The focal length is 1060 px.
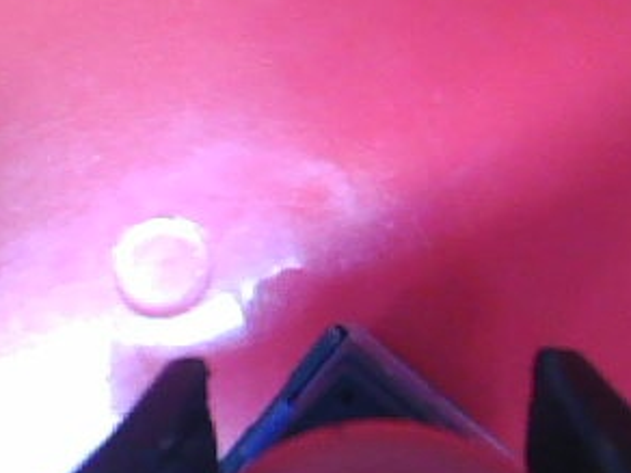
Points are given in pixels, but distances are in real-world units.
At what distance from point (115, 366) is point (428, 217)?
2.16 inches

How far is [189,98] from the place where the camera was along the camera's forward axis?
0.170 meters

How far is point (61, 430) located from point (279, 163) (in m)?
0.055

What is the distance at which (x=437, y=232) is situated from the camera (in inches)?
6.62

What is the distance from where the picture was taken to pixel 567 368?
0.109 metres

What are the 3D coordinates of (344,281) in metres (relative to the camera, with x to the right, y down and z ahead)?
(0.005, 0.007, 0.170)

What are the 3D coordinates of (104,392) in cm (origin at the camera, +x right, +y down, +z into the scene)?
(-3.3, 2.4, 17.3)

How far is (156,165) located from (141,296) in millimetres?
21

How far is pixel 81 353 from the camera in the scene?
173 mm

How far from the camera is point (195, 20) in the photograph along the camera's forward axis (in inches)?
6.66

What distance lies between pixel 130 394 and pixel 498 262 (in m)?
0.062

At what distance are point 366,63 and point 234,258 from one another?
37 millimetres

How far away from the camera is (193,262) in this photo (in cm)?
17.1

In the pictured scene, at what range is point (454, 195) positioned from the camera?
0.168 meters

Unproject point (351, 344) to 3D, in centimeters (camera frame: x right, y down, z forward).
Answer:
(0.5, 1.6, 15.5)

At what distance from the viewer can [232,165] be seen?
0.170 meters

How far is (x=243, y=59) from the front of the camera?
0.555 ft

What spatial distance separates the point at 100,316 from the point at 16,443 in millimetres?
24
